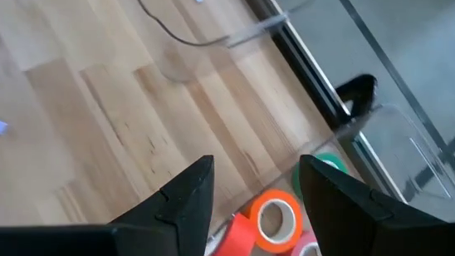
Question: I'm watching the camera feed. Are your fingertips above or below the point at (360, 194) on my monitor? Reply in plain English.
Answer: The fingertips appear above the point at (360, 194) in the picture.

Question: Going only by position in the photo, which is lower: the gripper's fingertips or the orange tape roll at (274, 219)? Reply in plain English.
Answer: In the photo, the orange tape roll at (274, 219) appears lower than the gripper's fingertips.

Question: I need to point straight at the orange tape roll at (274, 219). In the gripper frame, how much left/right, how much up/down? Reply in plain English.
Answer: The alignment correction needed for the orange tape roll at (274, 219) in the gripper's own frame is 3.3 cm to the right and 15.3 cm down.

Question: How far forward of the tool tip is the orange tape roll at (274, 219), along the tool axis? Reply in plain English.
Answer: Counting only the direction the gripper points, the orange tape roll at (274, 219) is ahead of the jaw tips by 14.5 cm.

